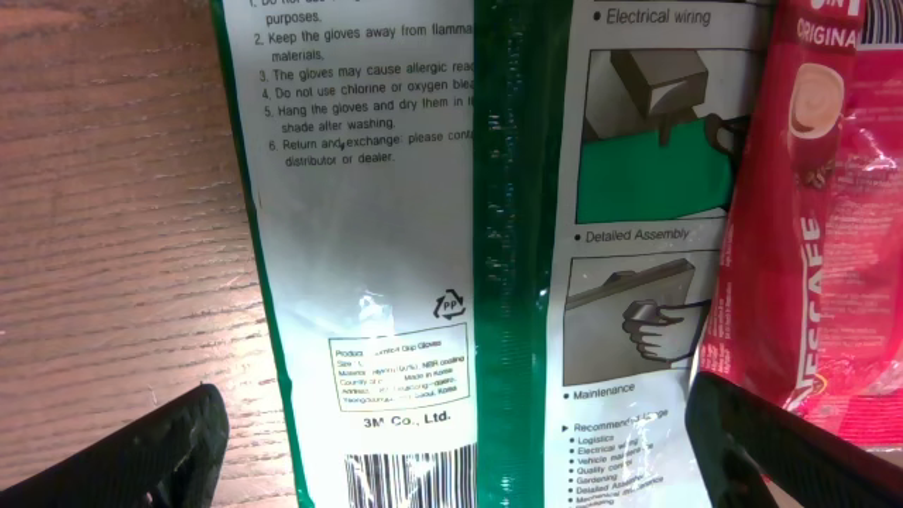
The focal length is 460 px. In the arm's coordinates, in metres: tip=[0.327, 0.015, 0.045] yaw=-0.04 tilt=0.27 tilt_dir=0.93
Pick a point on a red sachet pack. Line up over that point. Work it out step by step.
Red sachet pack: at (804, 333)
Where the gripper would land: (432, 369)
Offset right in the picture: about 0.083 m
Offset up in the picture: about 0.014 m
Picture right, in the arm's axes = (cos(yaw), sin(yaw)) = (cos(-0.04), sin(-0.04)) = (0.999, -0.040)
Picture up, in the arm's axes = (-sin(yaw), cos(yaw)) = (0.040, 0.999)
Move = offset right * picture right + offset up * picture up = 0.083 * (0.999, -0.040) + 0.014 * (0.040, 0.999) = (0.083, 0.011) m
Goal = tip + move = (0.327, 0.015) + (0.083, 0.011) = (0.410, 0.026) m
Length of the move = sqrt(0.083^2 + 0.011^2) = 0.084 m
Lined up before the move (within 0.02 m)? 0.084 >= 0.02, so no
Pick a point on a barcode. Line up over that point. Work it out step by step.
Barcode: at (418, 480)
Where the gripper would land: (432, 369)
Offset right in the picture: about -0.004 m
Offset up in the picture: about -0.036 m
Picture right, in the arm's axes = (cos(yaw), sin(yaw)) = (cos(-0.04), sin(-0.04)) = (0.999, -0.040)
Picture up, in the arm's axes = (-sin(yaw), cos(yaw)) = (0.040, 0.999)
Move = offset right * picture right + offset up * picture up = -0.004 * (0.999, -0.040) + (-0.036) * (0.040, 0.999) = (-0.005, -0.036) m
Goal = tip + move = (0.327, 0.015) + (-0.005, -0.036) = (0.322, -0.021) m
Length of the move = sqrt((-0.005)^2 + (-0.036)^2) = 0.036 m
Lined up before the move (within 0.02 m)? 0.036 >= 0.02, so no
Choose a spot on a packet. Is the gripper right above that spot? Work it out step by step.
Packet: at (349, 71)
Where the gripper would land: (432, 369)
Offset right in the picture: about -0.018 m
Offset up in the picture: about 0.070 m
Picture right, in the arm's axes = (cos(yaw), sin(yaw)) = (cos(-0.04), sin(-0.04)) = (0.999, -0.040)
Picture up, in the arm's axes = (-sin(yaw), cos(yaw)) = (0.040, 0.999)
Move = offset right * picture right + offset up * picture up = -0.018 * (0.999, -0.040) + 0.070 * (0.040, 0.999) = (-0.015, 0.071) m
Goal = tip + move = (0.327, 0.015) + (-0.015, 0.071) = (0.312, 0.086) m
Length of the move = sqrt((-0.015)^2 + 0.071^2) = 0.073 m
Lined up (within 0.02 m)? 0.073 >= 0.02, so no
